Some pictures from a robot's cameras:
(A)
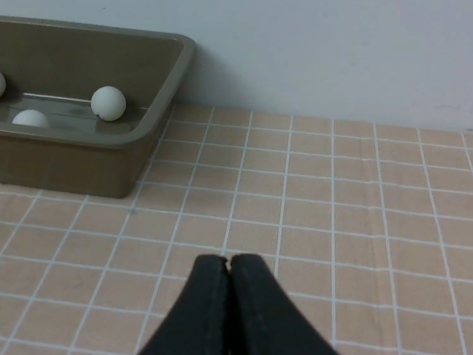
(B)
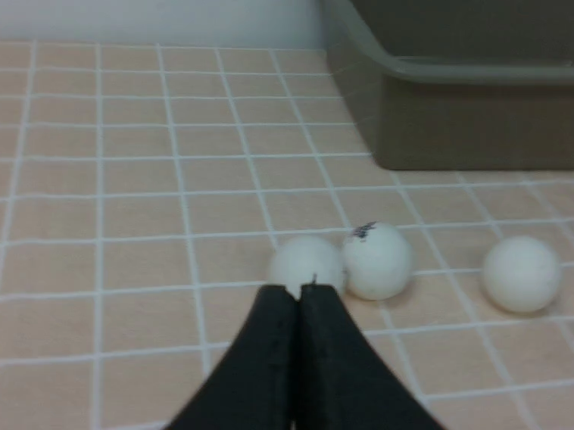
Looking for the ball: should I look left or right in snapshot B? Right
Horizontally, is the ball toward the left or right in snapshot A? Left
